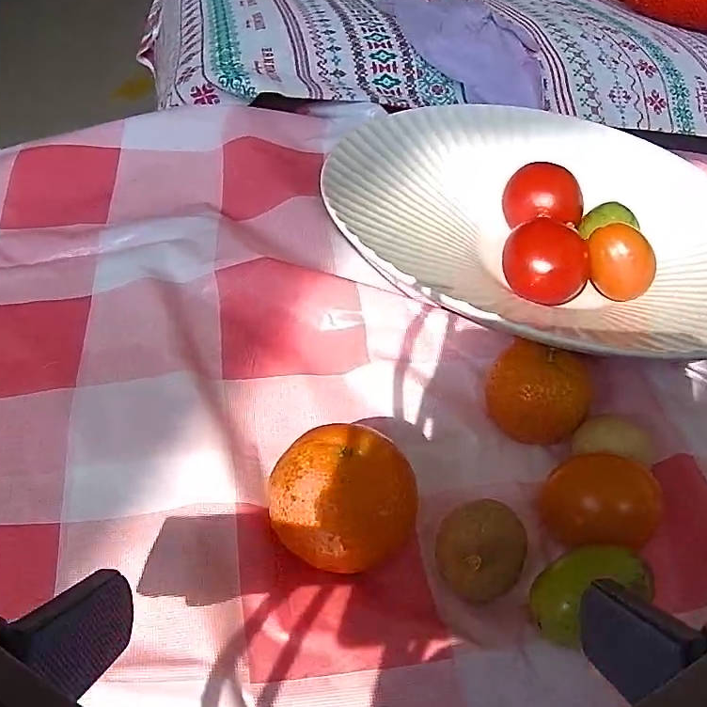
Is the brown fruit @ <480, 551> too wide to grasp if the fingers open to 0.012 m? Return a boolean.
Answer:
true
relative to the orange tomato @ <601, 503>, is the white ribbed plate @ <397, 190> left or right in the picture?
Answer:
left
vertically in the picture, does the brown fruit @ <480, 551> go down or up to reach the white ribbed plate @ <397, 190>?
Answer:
up
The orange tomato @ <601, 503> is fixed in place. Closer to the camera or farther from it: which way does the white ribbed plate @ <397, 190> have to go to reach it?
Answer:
closer
